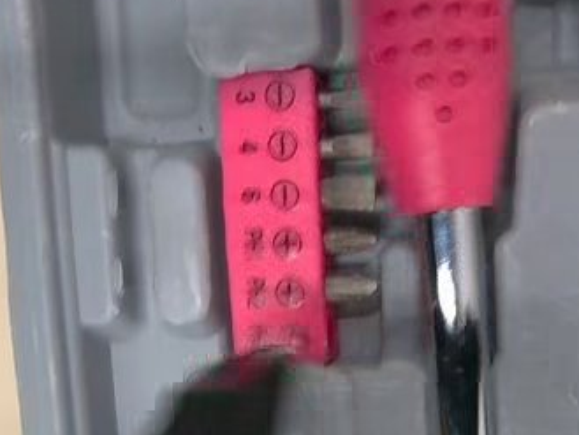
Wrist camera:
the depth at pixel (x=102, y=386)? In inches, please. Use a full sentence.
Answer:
Pixel (x=102, y=386) sits 4.9 inches from the camera.
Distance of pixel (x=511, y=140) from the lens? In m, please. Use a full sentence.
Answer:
The estimated depth of pixel (x=511, y=140) from the camera is 0.107 meters.
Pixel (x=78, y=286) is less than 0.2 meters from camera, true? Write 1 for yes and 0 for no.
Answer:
1
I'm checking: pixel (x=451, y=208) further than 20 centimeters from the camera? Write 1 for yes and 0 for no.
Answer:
0
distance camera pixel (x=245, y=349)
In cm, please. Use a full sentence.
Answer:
From where the picture was taken, pixel (x=245, y=349) is about 11.6 centimeters away.
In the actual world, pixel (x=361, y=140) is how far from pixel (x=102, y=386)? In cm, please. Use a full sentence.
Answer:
The direct distance between pixel (x=361, y=140) and pixel (x=102, y=386) works out to 6.3 centimeters.
